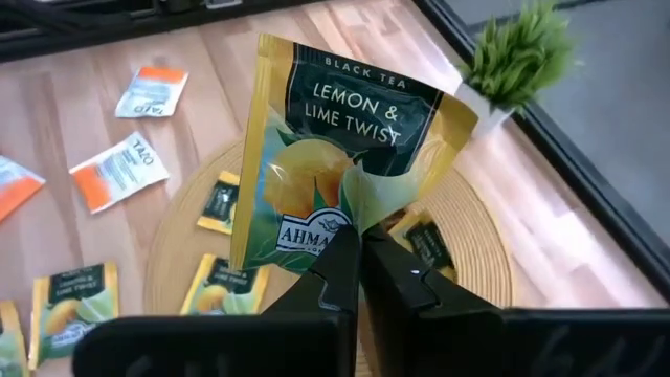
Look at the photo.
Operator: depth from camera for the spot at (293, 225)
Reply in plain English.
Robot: Estimated at 4.3 inches.
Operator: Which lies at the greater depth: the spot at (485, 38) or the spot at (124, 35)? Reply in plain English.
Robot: I think the spot at (124, 35).
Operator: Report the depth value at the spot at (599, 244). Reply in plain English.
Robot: The camera is 15.5 inches from the spot at (599, 244).
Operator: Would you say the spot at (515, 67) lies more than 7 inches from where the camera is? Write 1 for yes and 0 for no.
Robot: 1
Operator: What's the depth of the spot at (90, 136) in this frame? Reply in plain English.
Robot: It's 14.9 inches away.
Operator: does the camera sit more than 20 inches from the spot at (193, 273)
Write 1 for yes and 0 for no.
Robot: 0
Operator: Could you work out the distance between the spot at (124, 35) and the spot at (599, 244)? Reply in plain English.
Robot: Roughly 25.6 inches.
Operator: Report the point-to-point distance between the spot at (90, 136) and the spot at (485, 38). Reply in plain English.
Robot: About 17.6 inches, straight-line.
